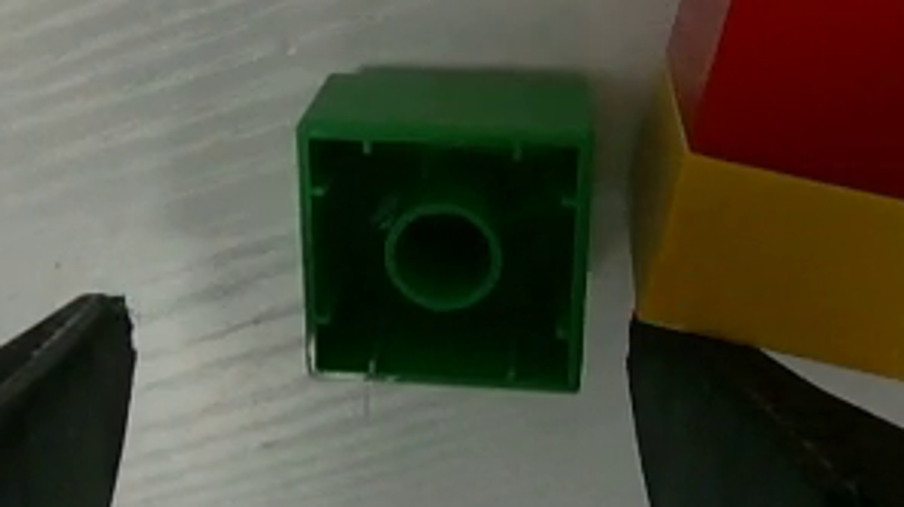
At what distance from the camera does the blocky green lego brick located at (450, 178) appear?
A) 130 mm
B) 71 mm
A
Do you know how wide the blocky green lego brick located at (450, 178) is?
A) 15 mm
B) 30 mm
B
